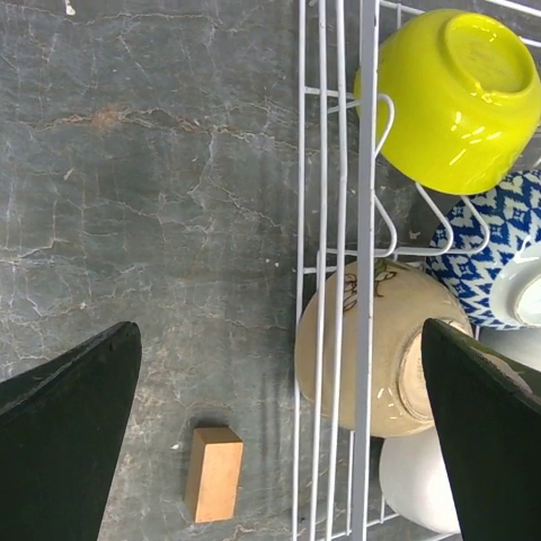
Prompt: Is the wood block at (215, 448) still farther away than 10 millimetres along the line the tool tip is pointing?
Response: yes

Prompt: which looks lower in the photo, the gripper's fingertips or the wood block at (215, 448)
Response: The wood block at (215, 448) is lower in the photo.

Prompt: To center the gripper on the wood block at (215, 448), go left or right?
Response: Easy: left.

